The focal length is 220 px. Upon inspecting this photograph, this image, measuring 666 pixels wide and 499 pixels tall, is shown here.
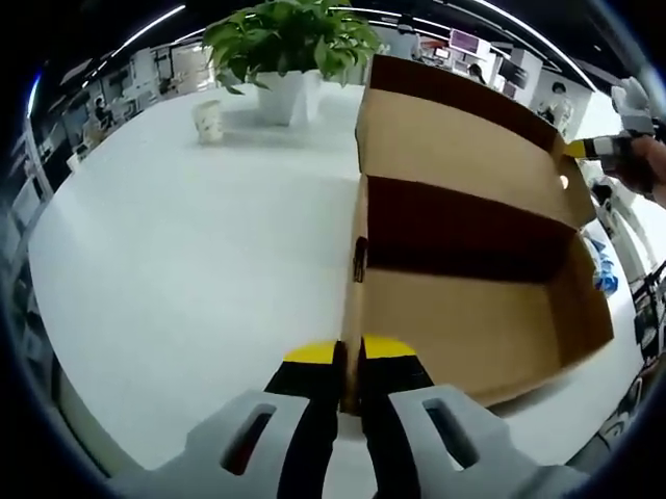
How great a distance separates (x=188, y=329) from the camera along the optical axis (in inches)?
6.09

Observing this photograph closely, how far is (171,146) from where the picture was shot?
0.38m

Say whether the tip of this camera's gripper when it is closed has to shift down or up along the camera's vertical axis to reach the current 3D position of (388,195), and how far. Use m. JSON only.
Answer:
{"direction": "up", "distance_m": 0.087}

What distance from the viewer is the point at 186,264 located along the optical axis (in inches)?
7.72

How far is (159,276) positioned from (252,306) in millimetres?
125

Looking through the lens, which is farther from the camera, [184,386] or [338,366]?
[184,386]

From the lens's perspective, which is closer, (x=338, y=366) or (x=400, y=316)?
(x=338, y=366)

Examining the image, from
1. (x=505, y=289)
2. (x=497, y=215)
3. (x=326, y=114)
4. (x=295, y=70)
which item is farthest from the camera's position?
(x=326, y=114)

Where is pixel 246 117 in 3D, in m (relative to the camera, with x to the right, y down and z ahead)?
(-0.246, -0.318, 0.462)

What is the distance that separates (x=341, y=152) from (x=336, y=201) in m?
0.13

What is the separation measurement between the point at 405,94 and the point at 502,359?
0.30 metres

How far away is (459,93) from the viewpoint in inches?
7.34

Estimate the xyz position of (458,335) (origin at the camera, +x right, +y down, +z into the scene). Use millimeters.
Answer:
(104, 84, 165)

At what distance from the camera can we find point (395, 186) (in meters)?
0.16

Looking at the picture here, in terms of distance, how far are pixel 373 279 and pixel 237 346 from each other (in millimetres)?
135

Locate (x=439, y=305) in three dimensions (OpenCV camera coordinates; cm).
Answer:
(9.0, 5.8, 18.4)

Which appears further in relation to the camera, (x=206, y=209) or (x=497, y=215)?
(x=206, y=209)

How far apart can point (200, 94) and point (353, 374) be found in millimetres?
1292

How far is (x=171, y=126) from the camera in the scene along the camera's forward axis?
0.47 meters

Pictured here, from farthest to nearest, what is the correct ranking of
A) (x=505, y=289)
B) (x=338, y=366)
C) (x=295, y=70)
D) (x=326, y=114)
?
(x=326, y=114)
(x=295, y=70)
(x=505, y=289)
(x=338, y=366)

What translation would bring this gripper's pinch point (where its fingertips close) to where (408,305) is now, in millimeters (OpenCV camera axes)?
(61, 6, 60)

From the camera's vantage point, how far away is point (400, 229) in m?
0.19

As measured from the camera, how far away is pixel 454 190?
0.519ft

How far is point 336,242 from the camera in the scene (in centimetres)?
23.2

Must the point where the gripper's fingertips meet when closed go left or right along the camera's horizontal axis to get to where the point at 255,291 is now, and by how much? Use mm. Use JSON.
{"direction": "left", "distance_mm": 77}

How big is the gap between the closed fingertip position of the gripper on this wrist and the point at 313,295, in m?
0.07

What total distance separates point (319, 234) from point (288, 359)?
0.17 metres
